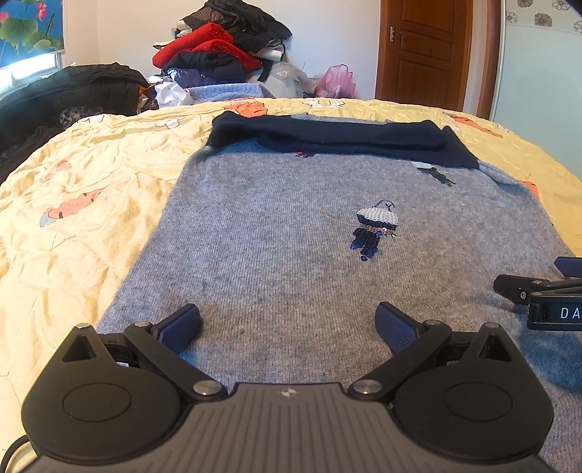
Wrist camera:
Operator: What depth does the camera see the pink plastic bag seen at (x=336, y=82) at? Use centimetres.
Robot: 174.2 cm.
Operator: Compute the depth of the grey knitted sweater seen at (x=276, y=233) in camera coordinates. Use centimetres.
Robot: 19.6 cm.
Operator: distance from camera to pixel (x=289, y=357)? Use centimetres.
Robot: 12.2 cm.
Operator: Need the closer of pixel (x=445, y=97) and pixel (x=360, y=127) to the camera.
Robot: Pixel (x=360, y=127).
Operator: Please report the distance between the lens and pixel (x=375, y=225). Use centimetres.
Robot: 20.6 cm.
